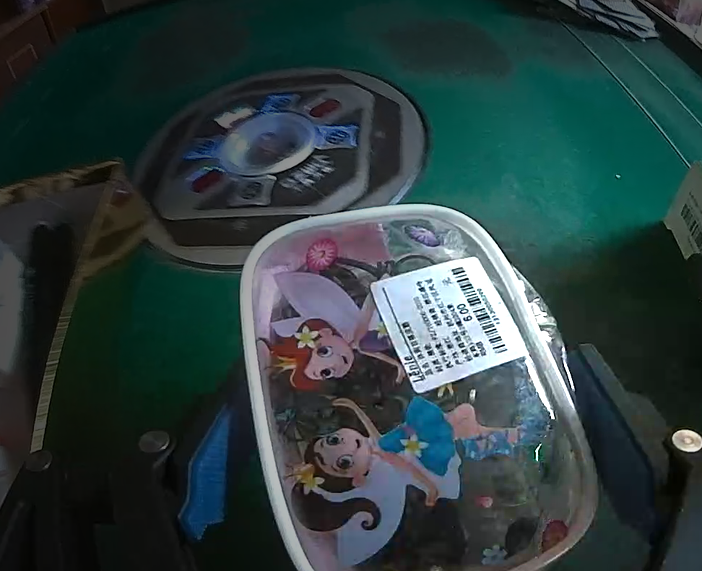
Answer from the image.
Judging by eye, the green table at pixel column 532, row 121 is twenty-five centimetres from the camera.
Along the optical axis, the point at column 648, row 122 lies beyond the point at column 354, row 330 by fourteen centimetres.
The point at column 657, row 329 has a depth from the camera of sixteen centimetres.
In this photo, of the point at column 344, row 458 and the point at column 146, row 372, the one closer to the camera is the point at column 344, row 458.
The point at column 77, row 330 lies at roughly nineteen centimetres from the camera.
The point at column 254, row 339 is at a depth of ten centimetres.
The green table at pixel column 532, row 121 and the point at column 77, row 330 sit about twenty-nine centimetres from each other.
